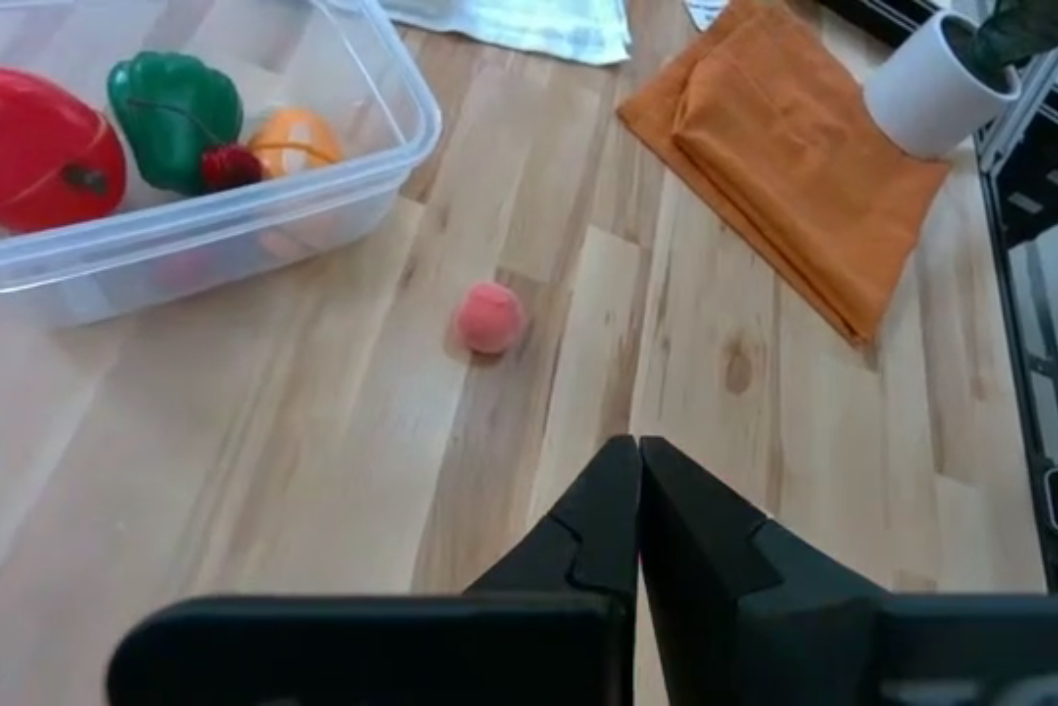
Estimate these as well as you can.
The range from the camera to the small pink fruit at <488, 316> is 0.295 metres.
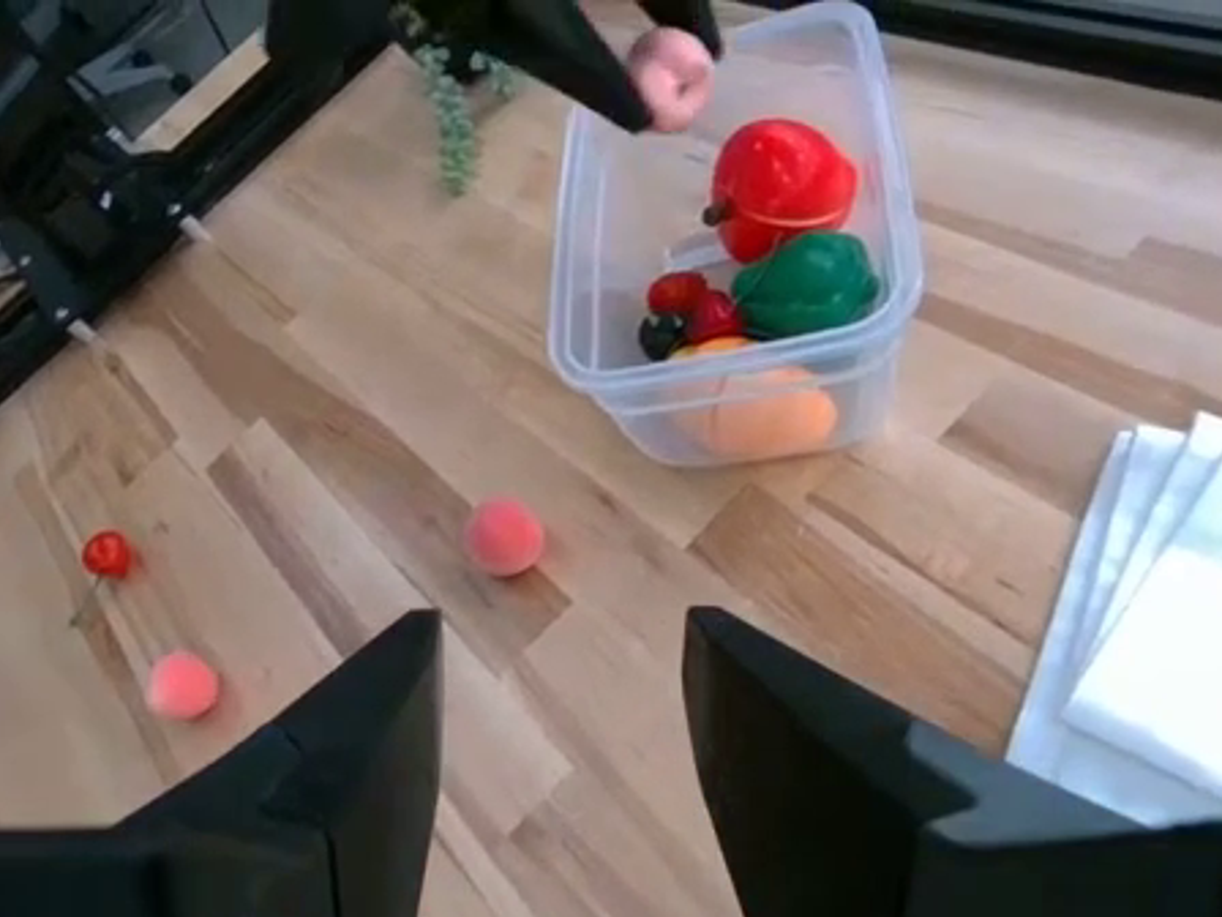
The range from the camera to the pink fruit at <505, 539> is 0.363 metres.
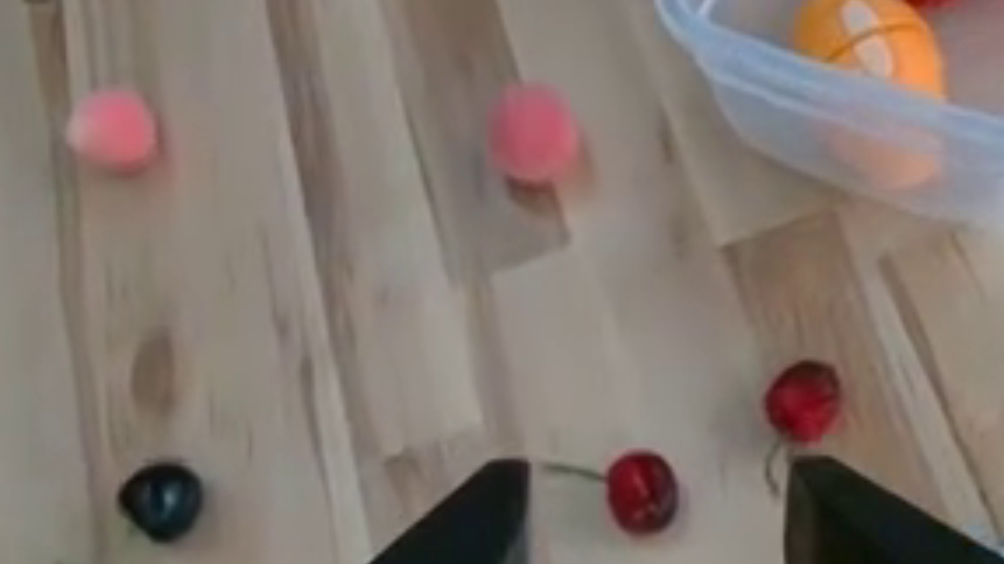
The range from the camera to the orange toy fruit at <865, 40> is 0.338 metres.
